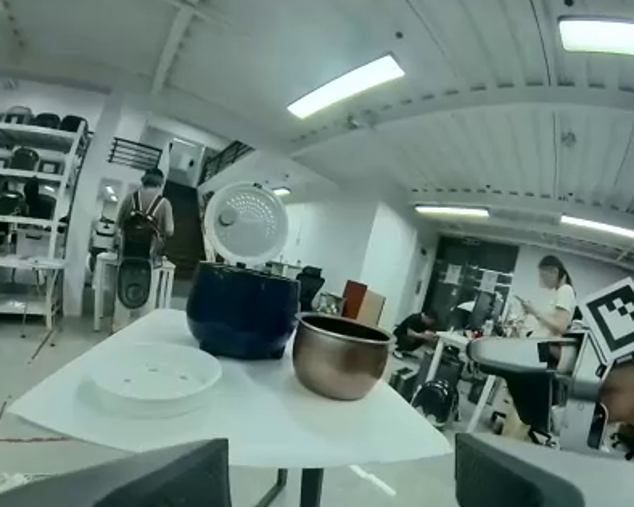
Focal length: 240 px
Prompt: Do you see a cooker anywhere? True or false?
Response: true

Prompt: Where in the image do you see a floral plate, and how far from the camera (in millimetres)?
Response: no floral plate in this image

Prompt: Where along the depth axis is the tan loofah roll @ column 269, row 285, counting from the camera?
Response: tan loofah roll not visible

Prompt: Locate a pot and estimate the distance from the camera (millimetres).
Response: column 341, row 356, 405 millimeters

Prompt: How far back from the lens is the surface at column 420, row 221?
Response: 4764 millimeters

